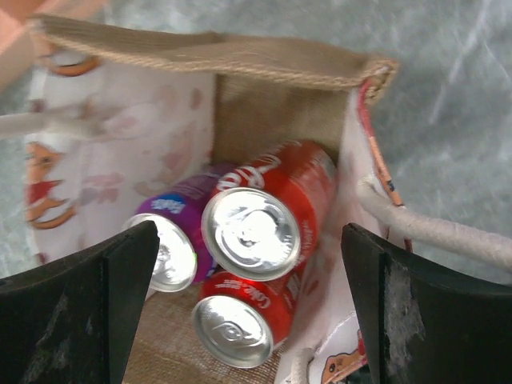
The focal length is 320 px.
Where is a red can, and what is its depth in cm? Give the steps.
Pixel: (264, 216)
Edges: (247, 165), (302, 262)
Span in pixels = sqrt((302 - 247)^2 + (262 - 165)^2) = 112 px
Real span ≈ 6.0 cm
Distance = focal length * real span / span in pixels = 320 * 6.0 / 112 = 17.1 cm
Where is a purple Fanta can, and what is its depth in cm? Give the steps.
Pixel: (186, 263)
Edges: (172, 187), (215, 269)
Span in pixels = sqrt((215 - 172)^2 + (269 - 187)^2) = 93 px
Real span ≈ 5.9 cm
Distance = focal length * real span / span in pixels = 320 * 5.9 / 93 = 20.3 cm
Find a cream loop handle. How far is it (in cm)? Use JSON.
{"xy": [452, 236], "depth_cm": 9.0}
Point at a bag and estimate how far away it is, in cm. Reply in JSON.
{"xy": [289, 100], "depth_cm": 24.7}
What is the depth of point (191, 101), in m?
0.223
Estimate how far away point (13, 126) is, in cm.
13.0
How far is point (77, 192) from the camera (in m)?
0.190
